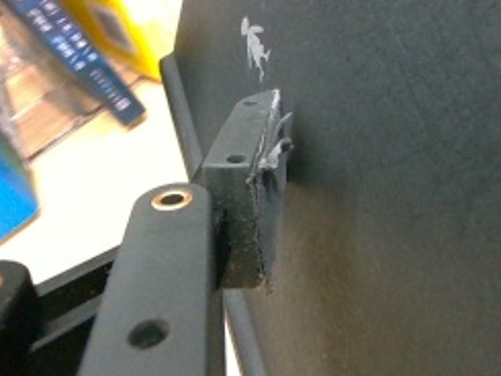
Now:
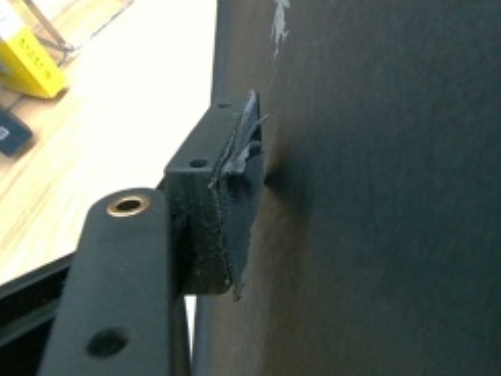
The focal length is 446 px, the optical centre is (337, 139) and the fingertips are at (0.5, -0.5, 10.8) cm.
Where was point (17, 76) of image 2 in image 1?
[141, 59]
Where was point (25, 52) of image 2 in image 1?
[153, 36]
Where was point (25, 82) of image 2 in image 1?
[146, 65]
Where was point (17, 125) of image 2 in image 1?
[134, 99]
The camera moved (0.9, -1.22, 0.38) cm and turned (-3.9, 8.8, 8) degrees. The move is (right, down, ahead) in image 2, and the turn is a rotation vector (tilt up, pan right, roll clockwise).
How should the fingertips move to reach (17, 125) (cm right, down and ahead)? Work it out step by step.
In image 1: (134, 99)
Lens distortion: small
Corrected for the turn = (134, 99) rotated by (3.9, -8.8, -8) degrees = (36, 100)
Disparity in y = 100 - 125 = -25 px
Pixels from centre = 100 - 139 = -39 px
Depth = (focal length * move down - pixels from centre * move ahead) / disparity = (446 * (-1.22) - (-39) * 0.38) / (-25) = (-544.12 - (-14.82)) / (-25) = -529.3 / (-25) = 21.2 cm
Right of the camera ≈ -15.4 cm
Down from the camera ≈ -0.7 cm
Offset = (right, down, depth) - fingertips = (-15.4, -0.7, 21.2) - (0.5, -0.5, 10.8) = (-15.9, -0.2, 10.4) cm
Between the fingers? no
